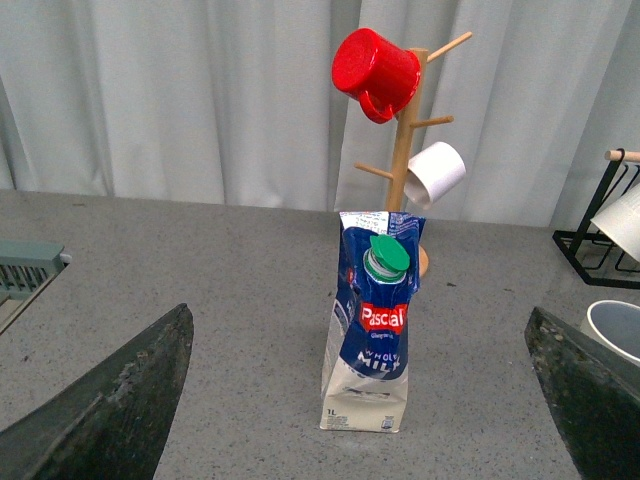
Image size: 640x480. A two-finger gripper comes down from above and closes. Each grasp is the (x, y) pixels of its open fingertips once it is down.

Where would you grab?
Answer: [[335, 268], [426, 264]]

